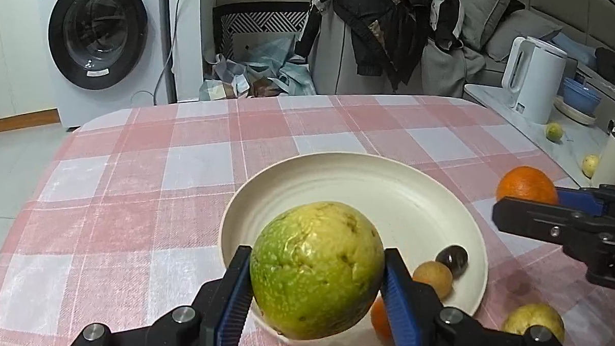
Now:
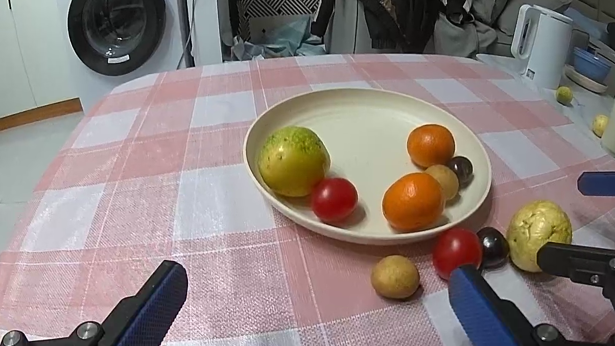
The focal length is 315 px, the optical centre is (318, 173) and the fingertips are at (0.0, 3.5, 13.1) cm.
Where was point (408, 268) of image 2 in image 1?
out of view
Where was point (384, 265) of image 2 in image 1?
out of view
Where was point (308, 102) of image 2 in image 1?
[292, 168]
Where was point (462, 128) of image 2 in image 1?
[455, 207]
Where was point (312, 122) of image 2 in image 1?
[296, 192]
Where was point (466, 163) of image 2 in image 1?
[460, 253]
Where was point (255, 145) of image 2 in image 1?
[233, 226]
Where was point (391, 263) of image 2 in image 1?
out of view
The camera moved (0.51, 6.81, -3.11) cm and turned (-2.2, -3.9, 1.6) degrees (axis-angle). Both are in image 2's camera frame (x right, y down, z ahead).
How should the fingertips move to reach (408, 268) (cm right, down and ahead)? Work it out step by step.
Match in image 1: out of view, so can't triangulate
Depth by eye ≈ 19.2 cm
Right of the camera ≈ 5.8 cm
Down from the camera ≈ 6.2 cm
Offset = (right, down, depth) - fingertips = (5.8, 6.2, 19.2) - (0.0, 3.5, 13.1) = (5.8, 2.7, 6.1) cm
Between the fingers? no
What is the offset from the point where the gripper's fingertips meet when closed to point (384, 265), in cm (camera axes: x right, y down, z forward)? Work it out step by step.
Match in image 1: out of view, so can't triangulate
Depth by eye ≈ 19.6 cm
Right of the camera ≈ 4.3 cm
Down from the camera ≈ 6.0 cm
Offset = (right, down, depth) - fingertips = (4.3, 6.0, 19.6) - (0.0, 3.5, 13.1) = (4.3, 2.5, 6.5) cm
Between the fingers? no
